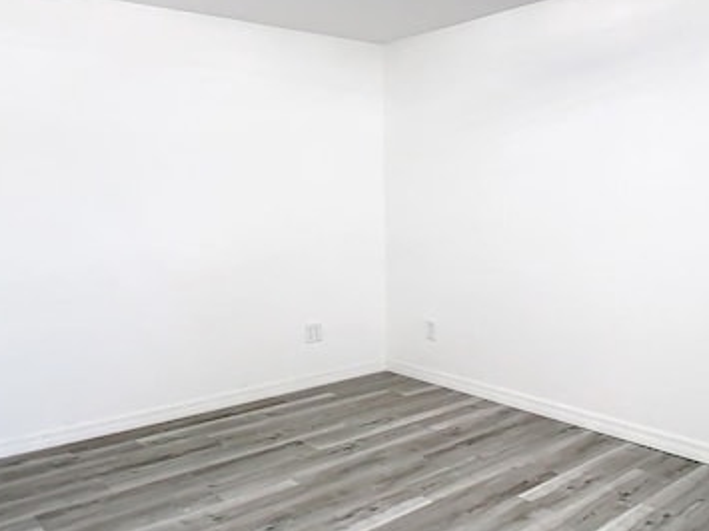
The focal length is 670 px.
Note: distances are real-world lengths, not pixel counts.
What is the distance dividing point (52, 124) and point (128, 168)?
0.45 m

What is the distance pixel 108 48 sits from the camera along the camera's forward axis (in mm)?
3544

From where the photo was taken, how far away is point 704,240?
10.3 feet

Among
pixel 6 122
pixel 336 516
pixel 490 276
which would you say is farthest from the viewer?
pixel 490 276

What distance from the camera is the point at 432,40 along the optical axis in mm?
4383

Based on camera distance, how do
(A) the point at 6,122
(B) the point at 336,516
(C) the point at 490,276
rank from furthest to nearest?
(C) the point at 490,276, (A) the point at 6,122, (B) the point at 336,516

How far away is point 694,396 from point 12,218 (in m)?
3.40

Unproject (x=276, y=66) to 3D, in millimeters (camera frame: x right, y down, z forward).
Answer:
(-502, -1284, 4212)

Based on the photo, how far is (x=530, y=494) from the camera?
9.63 ft

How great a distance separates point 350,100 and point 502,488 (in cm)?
275

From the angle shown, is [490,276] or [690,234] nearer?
[690,234]

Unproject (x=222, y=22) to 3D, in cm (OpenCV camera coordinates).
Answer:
(-80, -147, 394)

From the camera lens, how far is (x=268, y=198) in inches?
167

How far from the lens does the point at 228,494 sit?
2.98m

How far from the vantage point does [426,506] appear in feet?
9.31

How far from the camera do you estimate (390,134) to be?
476 cm

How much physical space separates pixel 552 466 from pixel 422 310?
1.63 meters

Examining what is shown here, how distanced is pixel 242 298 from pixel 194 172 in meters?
0.83

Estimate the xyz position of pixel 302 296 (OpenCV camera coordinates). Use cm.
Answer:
(-34, 19, 447)

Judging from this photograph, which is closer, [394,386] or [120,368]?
[120,368]

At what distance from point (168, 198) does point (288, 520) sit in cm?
193

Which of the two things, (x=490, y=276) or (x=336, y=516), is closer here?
(x=336, y=516)

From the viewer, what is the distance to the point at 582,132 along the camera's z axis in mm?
3580
